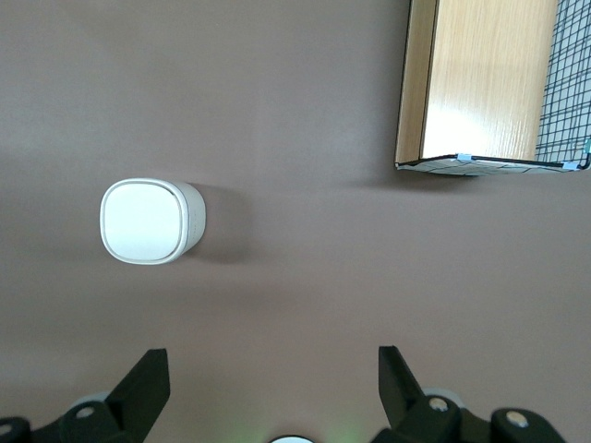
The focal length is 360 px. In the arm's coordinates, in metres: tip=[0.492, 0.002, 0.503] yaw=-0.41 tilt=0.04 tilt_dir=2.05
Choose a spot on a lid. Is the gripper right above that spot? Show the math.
Lid: at (142, 216)
Spot straight below the gripper: (304, 222)
Gap right in the image ≈ -0.234 m
Gap up in the image ≈ 0.029 m
Image right, in the arm's axes = (cos(yaw), sin(yaw)) = (cos(-0.41), sin(-0.41)) = (0.917, -0.399)
Image up, in the arm's axes = (-sin(yaw), cos(yaw)) = (0.399, 0.917)
Move = gap right × image right + gap up × image up = -0.234 × (0.917, -0.399) + 0.029 × (0.399, 0.917) = (-0.203, 0.120) m
Target = tip + move = (0.492, 0.002) + (-0.203, 0.120) = (0.289, 0.122) m
Distance to move = √((-0.203)² + 0.120²) = 0.236 m
Lined up (within 0.02 m)? 0.236 ≥ 0.02, so no
